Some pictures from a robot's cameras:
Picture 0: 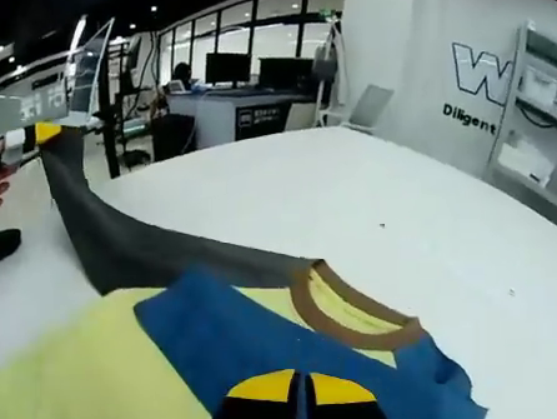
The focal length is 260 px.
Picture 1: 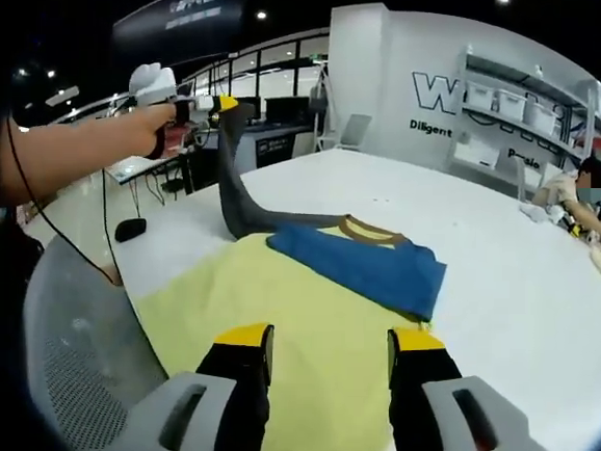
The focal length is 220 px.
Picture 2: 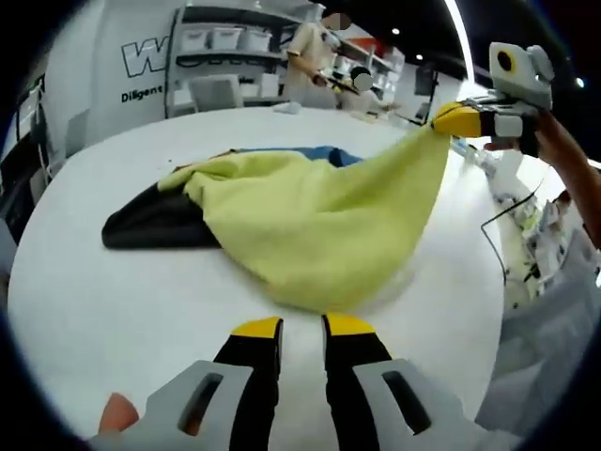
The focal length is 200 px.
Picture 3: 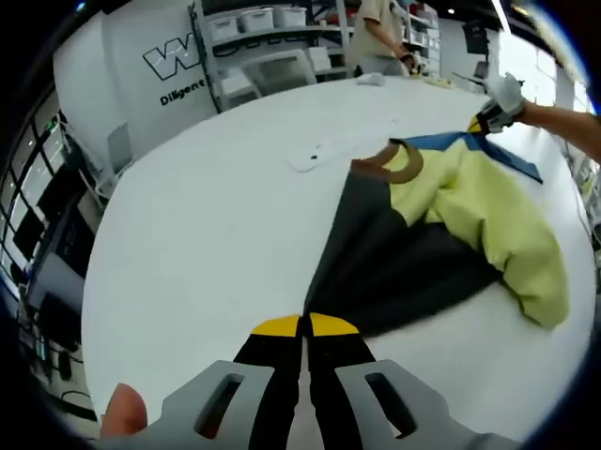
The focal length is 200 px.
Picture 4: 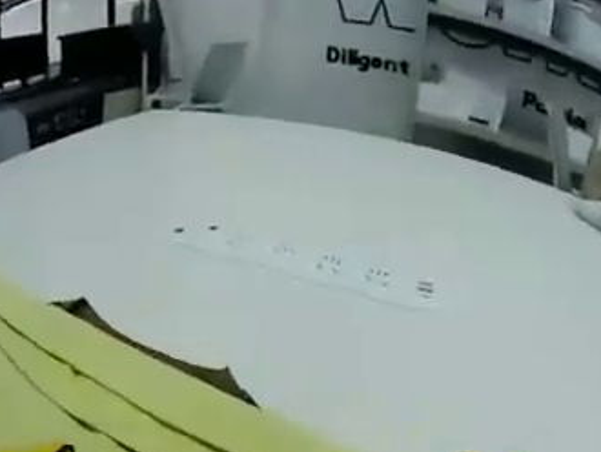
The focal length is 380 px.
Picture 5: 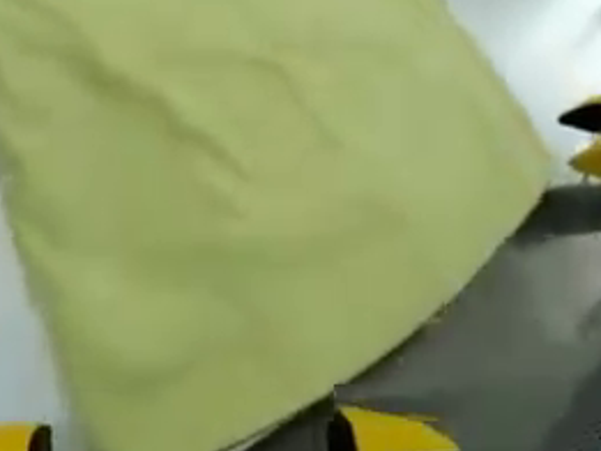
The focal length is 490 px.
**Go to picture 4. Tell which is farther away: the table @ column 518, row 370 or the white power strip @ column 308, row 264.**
The white power strip

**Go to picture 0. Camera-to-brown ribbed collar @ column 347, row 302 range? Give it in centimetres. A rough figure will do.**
23 centimetres

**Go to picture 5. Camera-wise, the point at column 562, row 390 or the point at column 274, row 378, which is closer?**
The point at column 274, row 378

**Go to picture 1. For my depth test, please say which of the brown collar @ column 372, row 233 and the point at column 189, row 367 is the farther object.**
The brown collar @ column 372, row 233

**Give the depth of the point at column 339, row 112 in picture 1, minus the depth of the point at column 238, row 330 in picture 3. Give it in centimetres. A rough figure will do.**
230 centimetres

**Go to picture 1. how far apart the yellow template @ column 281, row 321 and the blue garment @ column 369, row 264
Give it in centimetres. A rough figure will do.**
17 centimetres

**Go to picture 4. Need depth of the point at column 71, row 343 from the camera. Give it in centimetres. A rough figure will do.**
19 centimetres

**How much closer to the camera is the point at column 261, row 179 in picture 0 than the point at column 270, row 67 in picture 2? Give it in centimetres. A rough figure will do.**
171 centimetres

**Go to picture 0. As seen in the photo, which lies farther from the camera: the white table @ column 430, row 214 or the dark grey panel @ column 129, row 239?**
The white table

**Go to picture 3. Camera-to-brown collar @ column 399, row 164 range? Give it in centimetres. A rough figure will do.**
23 centimetres

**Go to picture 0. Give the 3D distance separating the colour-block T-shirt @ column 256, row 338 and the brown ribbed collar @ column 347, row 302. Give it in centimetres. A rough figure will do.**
9 centimetres

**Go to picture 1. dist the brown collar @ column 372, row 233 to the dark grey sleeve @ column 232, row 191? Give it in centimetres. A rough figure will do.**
28 centimetres

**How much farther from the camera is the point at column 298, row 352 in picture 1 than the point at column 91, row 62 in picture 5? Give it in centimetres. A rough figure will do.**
6 centimetres

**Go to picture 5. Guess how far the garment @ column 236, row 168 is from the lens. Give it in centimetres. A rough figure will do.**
18 centimetres

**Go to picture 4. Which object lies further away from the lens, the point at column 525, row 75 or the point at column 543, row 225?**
The point at column 525, row 75

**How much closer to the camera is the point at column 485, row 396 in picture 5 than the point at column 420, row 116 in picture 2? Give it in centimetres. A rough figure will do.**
141 centimetres

